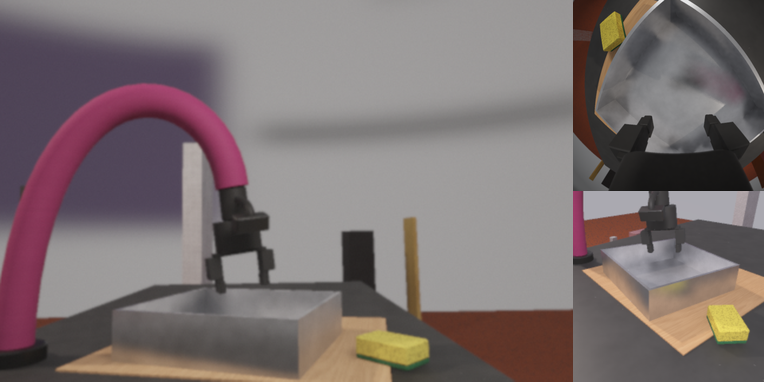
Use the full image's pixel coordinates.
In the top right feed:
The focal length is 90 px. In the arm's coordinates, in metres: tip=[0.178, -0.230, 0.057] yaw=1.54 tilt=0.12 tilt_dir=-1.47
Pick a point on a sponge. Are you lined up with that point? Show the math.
Sponge: pixel (612, 31)
Going straight down, the gripper lands at: (683, 96)
Error right in the image ≈ -0.147 m
Error up in the image ≈ 0.152 m
Image right, in the arm's axes = (cos(yaw), sin(yaw)) = (cos(1.54), sin(1.54)) = (0.031, 1.000)
Image up, in the arm's axes = (-sin(yaw), cos(yaw)) = (-1.000, 0.031)
Move = error right × image right + error up × image up = -0.147 × (0.031, 1.000) + 0.152 × (-1.000, 0.031) = (-0.157, -0.142) m
New position = tip + move = (0.178, -0.230) + (-0.157, -0.142) = (0.021, -0.372) m
Distance to move = √((-0.157)² + (-0.142)²) = 0.212 m
Lined up (within 0.02 m)? 0.212 ≥ 0.02, so no
